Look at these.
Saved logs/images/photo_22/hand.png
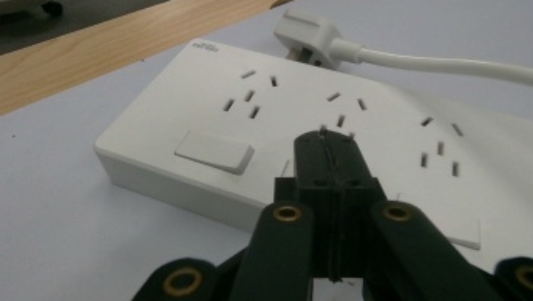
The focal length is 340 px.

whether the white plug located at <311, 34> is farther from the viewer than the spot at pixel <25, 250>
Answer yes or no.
Yes
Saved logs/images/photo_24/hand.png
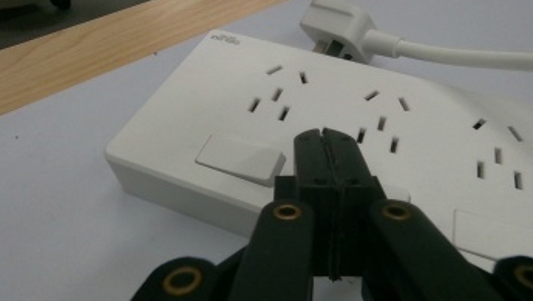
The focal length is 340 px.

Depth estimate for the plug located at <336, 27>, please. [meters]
0.158 meters
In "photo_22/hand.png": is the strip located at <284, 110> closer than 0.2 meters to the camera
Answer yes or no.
Yes
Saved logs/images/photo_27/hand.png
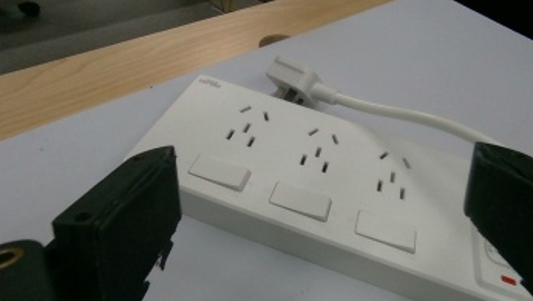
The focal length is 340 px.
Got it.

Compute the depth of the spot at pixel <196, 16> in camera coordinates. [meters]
1.532 meters
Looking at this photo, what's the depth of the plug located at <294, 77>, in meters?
0.221 meters
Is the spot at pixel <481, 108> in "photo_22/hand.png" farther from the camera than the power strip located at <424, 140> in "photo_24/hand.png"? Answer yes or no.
Yes
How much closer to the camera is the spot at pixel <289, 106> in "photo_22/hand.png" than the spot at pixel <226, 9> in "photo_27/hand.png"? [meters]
1.410 meters
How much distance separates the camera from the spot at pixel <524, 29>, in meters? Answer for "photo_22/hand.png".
0.243 meters
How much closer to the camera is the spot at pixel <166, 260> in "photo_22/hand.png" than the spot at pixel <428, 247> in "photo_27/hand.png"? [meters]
0.022 meters
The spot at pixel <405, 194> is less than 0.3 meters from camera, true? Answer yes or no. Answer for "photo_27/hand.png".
Yes
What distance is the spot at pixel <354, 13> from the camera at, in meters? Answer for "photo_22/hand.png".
0.256 meters
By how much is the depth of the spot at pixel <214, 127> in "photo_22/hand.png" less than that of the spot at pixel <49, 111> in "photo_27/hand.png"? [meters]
0.109 meters
